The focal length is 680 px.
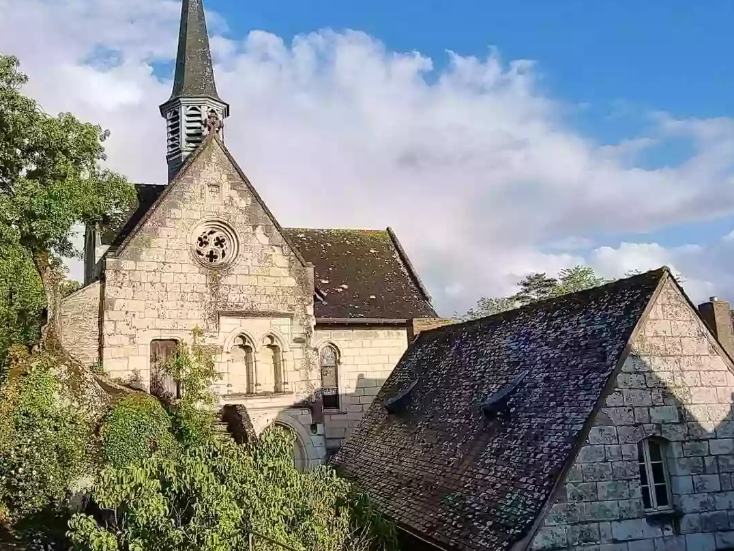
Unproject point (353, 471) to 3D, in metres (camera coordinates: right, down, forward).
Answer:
(-0.39, 4.60, 16.23)

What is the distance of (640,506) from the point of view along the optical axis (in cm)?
1100

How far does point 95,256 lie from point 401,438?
14830mm

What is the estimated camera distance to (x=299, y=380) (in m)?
22.0

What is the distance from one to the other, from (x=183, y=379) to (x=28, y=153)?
10318 mm

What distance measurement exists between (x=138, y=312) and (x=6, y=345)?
173 inches

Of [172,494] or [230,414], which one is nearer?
[172,494]

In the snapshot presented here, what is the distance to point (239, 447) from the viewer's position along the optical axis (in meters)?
9.87

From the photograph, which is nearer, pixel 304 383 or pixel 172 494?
pixel 172 494

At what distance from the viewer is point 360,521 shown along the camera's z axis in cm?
1089

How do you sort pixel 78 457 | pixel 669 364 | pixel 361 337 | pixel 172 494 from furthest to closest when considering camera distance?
pixel 361 337 > pixel 78 457 > pixel 669 364 > pixel 172 494

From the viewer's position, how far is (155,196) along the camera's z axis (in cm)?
2443

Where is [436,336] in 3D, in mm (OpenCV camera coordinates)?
(1859, 1661, 19116)

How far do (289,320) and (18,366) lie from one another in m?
8.37

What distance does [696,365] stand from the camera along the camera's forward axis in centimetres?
1192

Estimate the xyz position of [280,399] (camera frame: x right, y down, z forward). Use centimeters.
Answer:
(-284, 394, 2165)

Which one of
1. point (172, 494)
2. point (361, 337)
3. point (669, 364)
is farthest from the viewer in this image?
point (361, 337)

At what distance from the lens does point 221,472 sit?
28.4 feet

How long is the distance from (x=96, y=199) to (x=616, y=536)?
17854mm

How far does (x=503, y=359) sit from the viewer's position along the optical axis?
47.9 ft

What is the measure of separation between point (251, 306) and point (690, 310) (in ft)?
43.3

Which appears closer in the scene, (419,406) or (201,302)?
(419,406)

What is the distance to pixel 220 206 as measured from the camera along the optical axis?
21.5 metres
